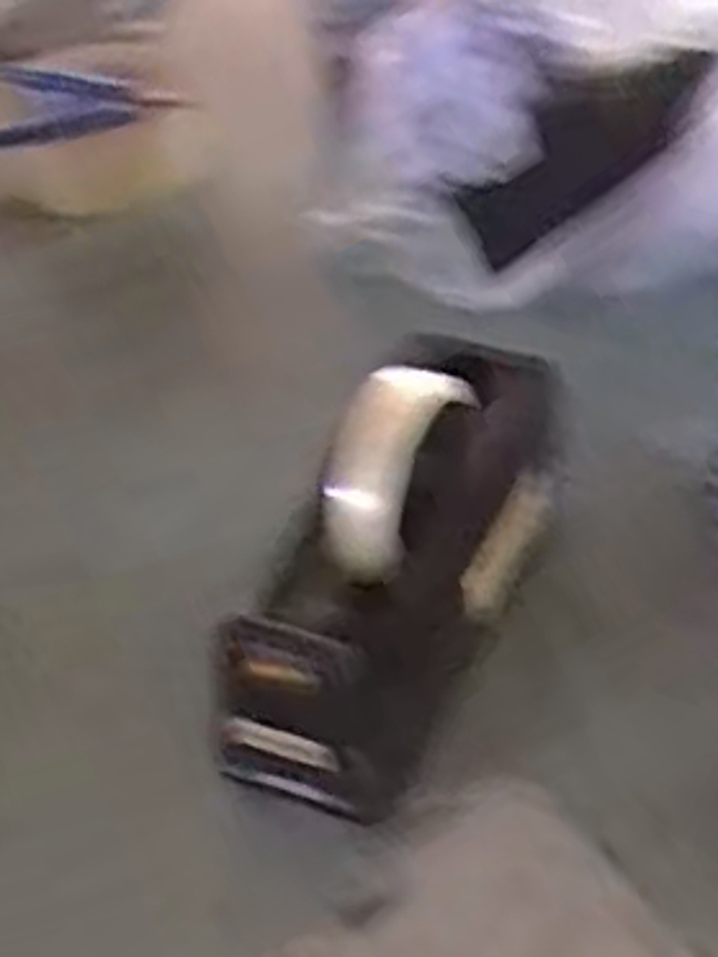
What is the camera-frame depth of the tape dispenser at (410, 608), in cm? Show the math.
Edge pixels: (509, 349), (262, 791)
Physical span across the line of sight ~ 21.3 cm
Span in the image = sqrt((509 - 262)**2 + (791 - 349)**2) = 506 px
Focal length ~ 1430 px
Distance = focal length * physical span / span in the image = 1430 * 21.3 / 506 = 60.2 cm
